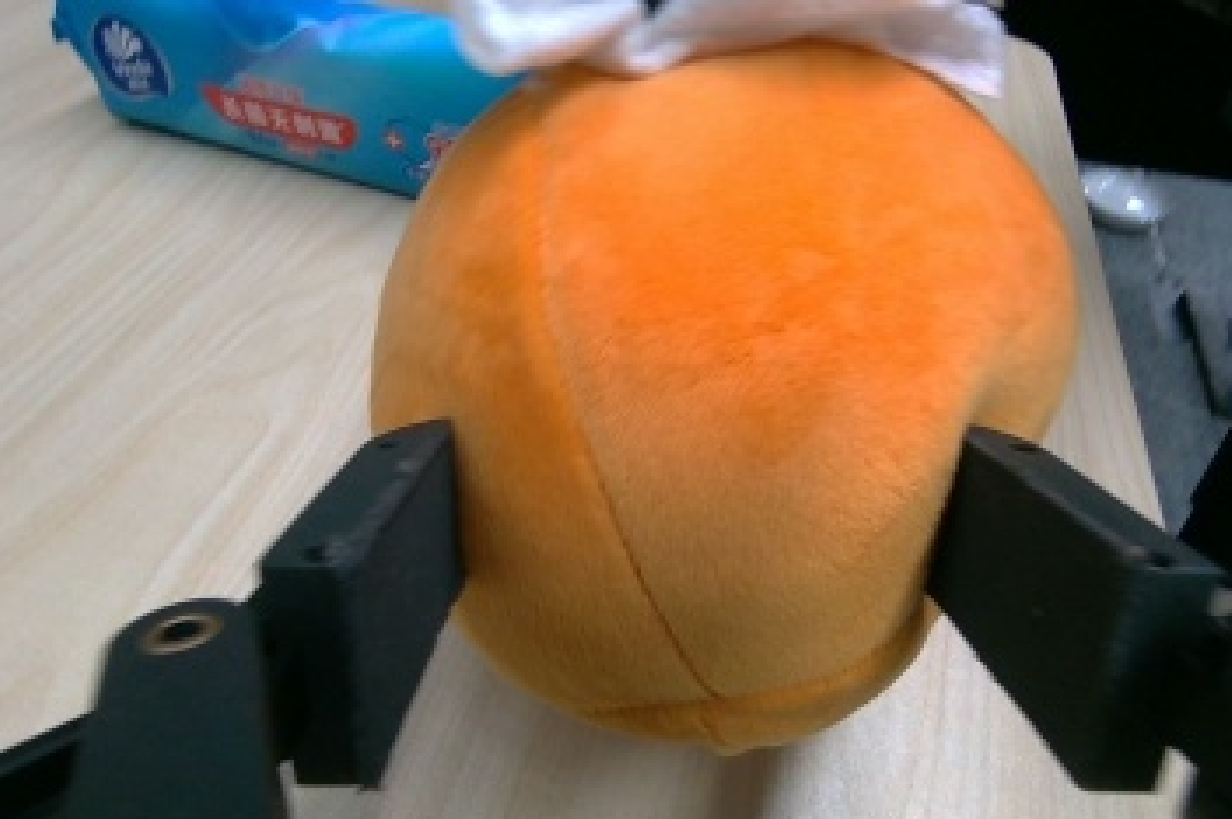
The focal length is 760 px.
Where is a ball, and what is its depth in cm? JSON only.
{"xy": [726, 351], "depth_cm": 7.8}
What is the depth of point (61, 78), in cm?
31.9
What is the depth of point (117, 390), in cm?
20.6
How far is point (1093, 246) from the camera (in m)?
0.270
